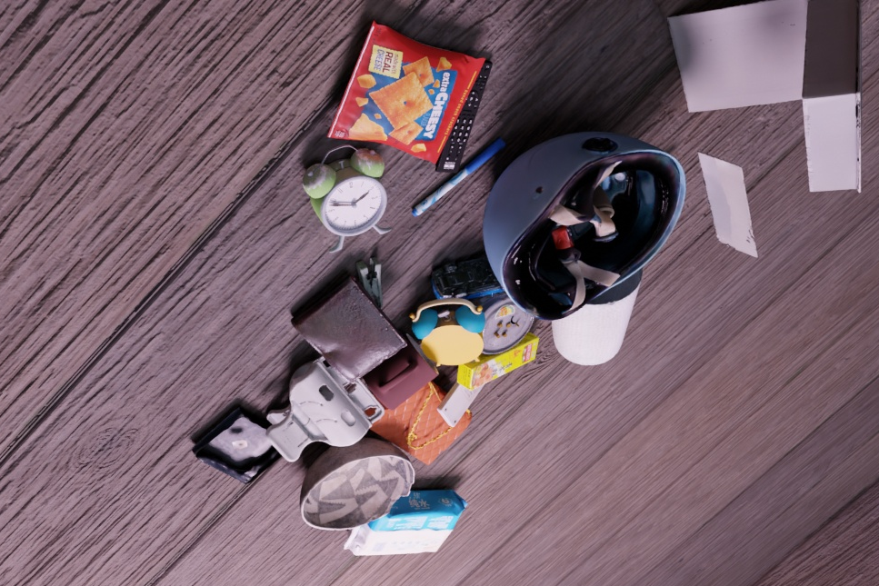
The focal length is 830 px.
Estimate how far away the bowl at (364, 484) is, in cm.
124.9
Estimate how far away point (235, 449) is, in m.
1.125
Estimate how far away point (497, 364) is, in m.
1.229
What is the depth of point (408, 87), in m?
0.877
